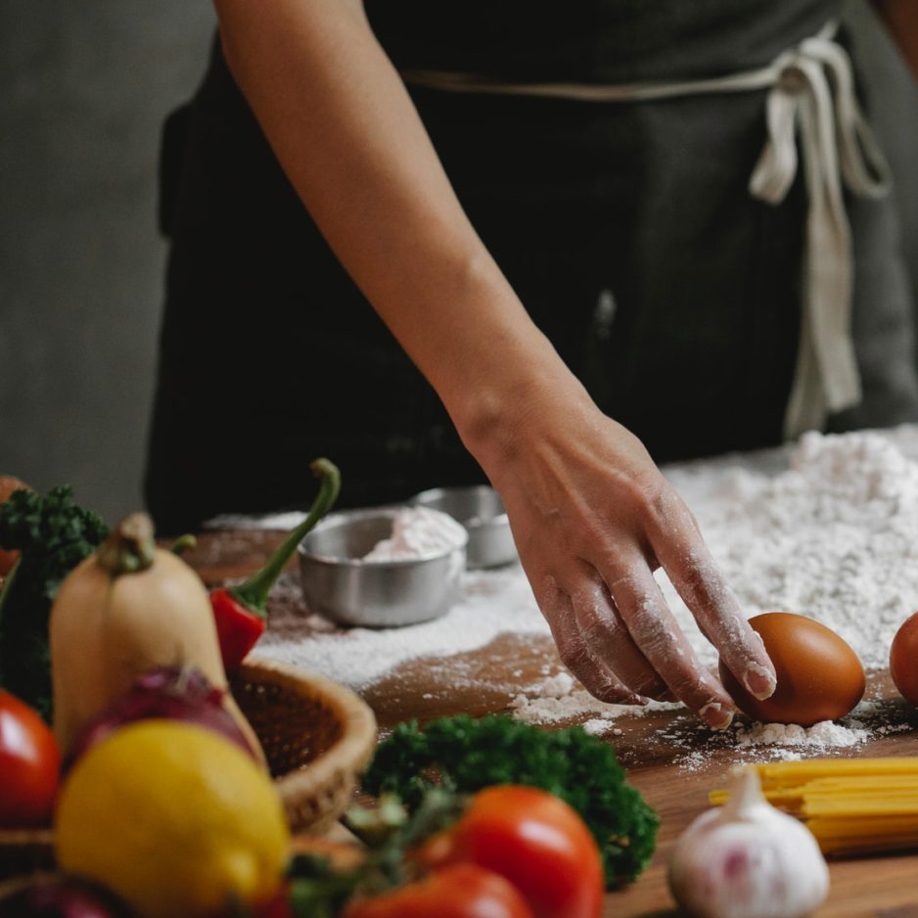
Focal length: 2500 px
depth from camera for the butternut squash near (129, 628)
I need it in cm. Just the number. 80.5
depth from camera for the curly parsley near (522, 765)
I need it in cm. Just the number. 85.6
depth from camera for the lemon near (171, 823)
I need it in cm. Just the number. 72.8
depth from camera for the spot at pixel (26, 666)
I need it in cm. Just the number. 89.5
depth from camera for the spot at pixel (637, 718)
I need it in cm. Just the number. 105.0
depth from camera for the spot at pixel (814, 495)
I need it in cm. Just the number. 126.4
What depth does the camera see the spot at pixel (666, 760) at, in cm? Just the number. 100.0
